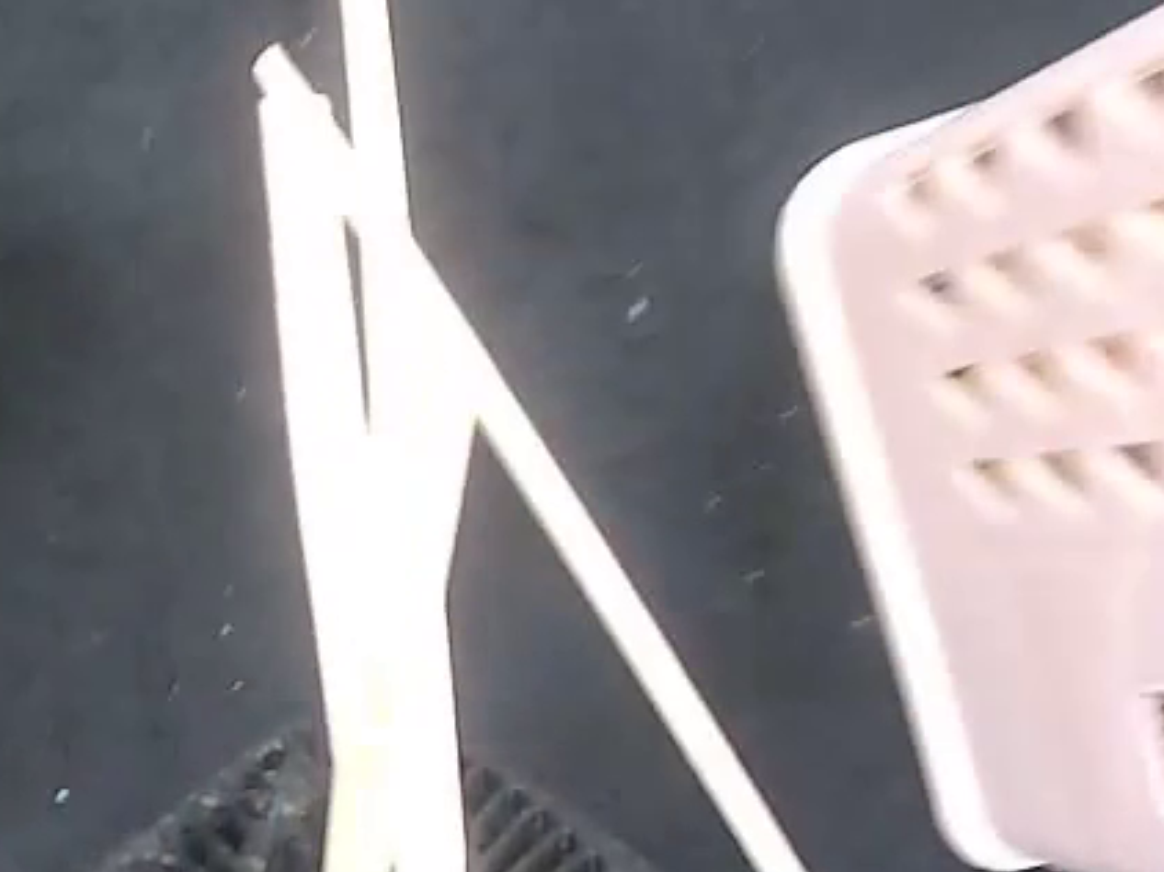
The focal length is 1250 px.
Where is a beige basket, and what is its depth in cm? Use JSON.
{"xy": [1079, 296], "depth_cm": 17.7}
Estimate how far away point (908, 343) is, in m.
0.213
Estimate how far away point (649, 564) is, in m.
0.225
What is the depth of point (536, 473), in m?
0.217
